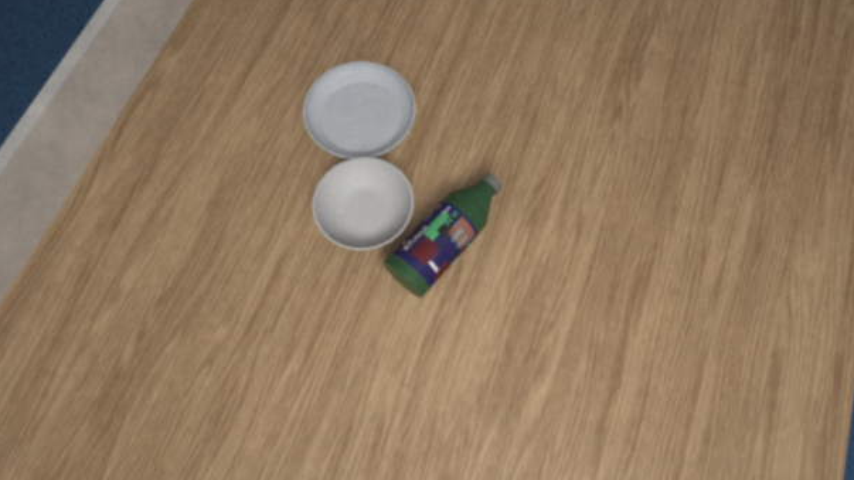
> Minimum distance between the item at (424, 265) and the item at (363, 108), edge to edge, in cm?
11.0
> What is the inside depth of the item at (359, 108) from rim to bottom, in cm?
2.0
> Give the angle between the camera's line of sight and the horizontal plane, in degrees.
70
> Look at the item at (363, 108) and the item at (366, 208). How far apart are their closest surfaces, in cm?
0.9
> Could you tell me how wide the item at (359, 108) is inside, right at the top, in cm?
15.7
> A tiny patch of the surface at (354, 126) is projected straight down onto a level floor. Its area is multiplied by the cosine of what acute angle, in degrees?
0
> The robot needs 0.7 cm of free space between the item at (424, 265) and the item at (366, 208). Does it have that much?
Yes
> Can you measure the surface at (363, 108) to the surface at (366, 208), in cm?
16.3
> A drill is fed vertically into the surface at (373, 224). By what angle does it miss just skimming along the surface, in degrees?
89
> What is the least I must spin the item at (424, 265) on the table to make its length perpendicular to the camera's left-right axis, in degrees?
46
